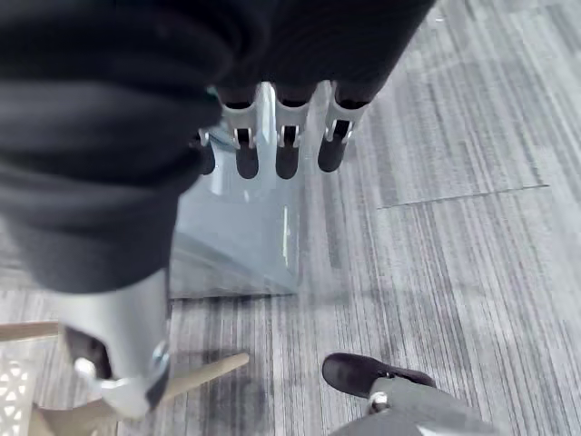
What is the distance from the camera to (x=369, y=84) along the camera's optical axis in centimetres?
8.8

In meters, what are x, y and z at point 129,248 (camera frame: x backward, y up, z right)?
(-0.070, -0.004, -0.038)

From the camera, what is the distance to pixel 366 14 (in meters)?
0.067

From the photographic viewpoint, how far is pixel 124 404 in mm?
103

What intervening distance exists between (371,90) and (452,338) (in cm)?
53.5

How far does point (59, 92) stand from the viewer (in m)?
0.046

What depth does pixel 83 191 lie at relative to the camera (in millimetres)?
57

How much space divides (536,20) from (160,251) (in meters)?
0.981

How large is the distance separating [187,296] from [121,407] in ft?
1.878

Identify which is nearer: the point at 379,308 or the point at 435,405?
the point at 435,405

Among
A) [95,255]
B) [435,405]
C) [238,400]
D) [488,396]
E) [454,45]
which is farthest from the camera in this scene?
[454,45]

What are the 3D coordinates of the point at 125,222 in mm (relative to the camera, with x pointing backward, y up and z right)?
(-65, 3, -36)

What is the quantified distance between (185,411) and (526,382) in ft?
2.049

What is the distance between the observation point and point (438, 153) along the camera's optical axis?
0.607 meters

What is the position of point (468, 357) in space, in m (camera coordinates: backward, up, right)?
(-0.485, -0.210, 0.314)

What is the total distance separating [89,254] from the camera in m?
0.066

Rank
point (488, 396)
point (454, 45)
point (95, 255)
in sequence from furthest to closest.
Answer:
point (454, 45), point (488, 396), point (95, 255)

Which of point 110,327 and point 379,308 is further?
point 379,308

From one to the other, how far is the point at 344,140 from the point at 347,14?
0.078 metres

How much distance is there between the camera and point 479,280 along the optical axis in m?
0.515

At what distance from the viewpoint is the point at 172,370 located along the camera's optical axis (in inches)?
24.64

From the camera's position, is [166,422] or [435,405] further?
[166,422]

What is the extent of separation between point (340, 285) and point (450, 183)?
304 millimetres
